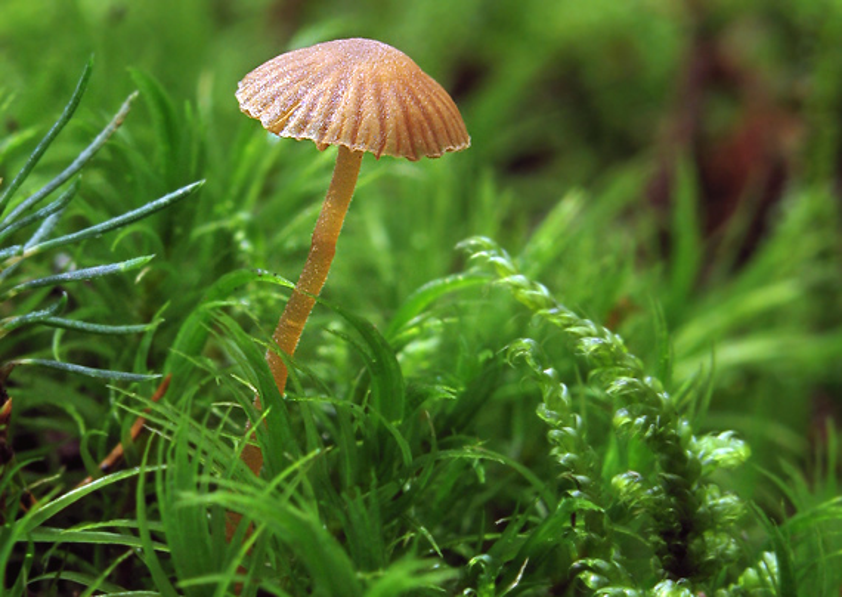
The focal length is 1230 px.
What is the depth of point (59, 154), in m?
0.118
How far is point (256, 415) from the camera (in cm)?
8.8
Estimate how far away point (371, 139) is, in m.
0.083
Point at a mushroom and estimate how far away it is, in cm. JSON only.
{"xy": [352, 121], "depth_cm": 8.3}
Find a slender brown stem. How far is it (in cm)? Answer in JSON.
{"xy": [310, 277], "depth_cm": 9.1}
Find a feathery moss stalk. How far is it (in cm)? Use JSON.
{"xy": [638, 418], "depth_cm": 9.0}
